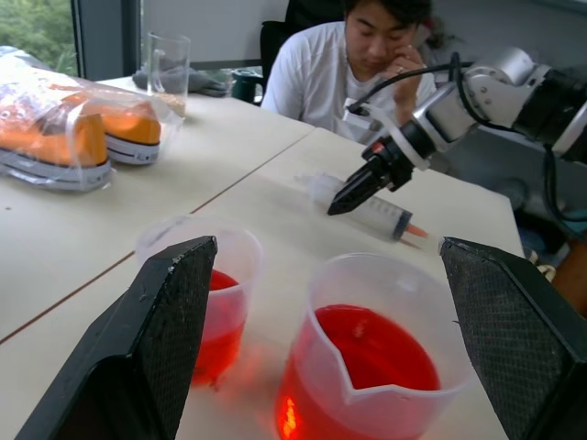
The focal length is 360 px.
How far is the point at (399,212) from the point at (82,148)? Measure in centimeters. around 36.5cm
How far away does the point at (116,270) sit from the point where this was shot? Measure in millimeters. around 308mm
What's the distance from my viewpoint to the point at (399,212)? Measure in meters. around 0.450m
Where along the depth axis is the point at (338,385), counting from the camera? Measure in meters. around 0.162m
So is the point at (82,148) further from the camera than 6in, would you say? yes
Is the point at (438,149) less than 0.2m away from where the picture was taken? no
